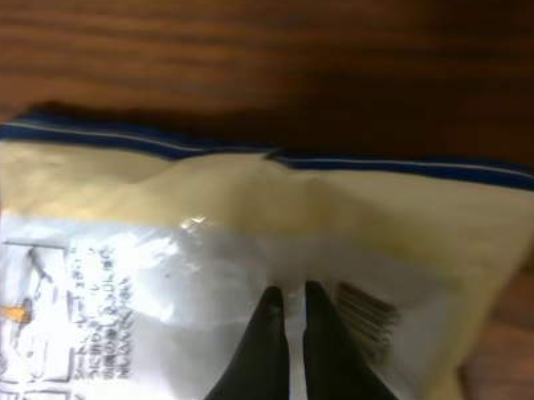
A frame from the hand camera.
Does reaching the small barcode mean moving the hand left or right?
right
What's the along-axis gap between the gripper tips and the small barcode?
1.2 cm
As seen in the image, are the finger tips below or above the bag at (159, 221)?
below
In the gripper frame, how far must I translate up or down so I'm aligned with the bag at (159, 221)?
up by 1.6 cm
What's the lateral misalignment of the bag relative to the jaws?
left by 3.0 cm
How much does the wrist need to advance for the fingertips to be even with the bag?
1.7 cm
